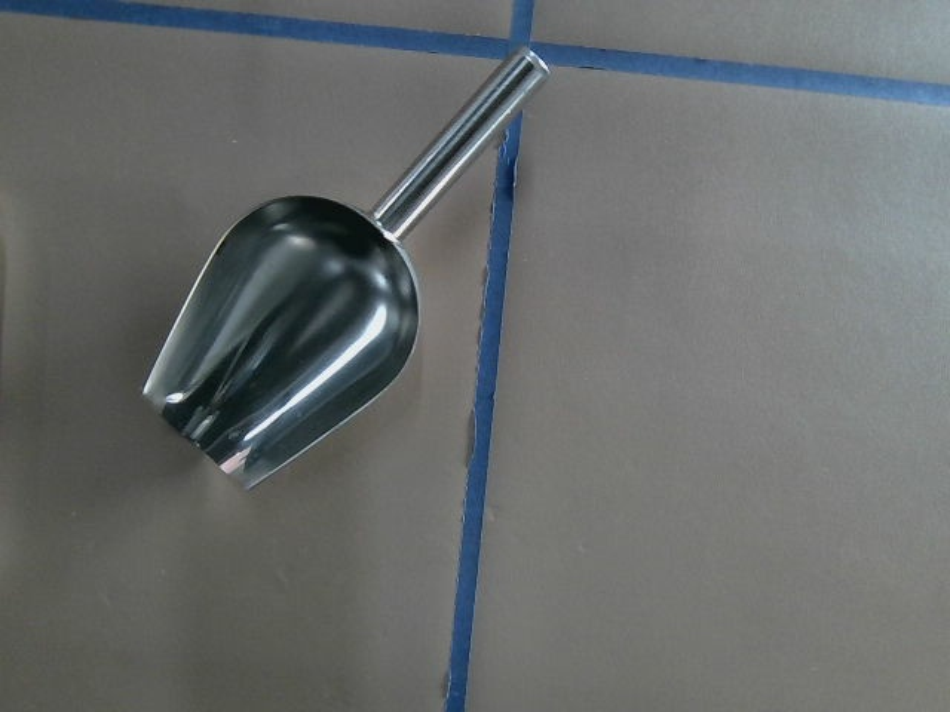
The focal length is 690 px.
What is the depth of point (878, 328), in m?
0.344
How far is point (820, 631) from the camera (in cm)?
35.5
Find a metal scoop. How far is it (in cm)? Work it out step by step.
Position in the image: (290, 349)
Edges: (192, 442), (531, 50)
Span in pixels = √((531 − 192)² + (442 − 50)²) = 518 px
Physical span ≈ 23.3 cm
Distance = focal length × physical span / span in pixels = 690 × 23.3 / 518 = 31.0 cm
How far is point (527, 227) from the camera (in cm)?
33.8
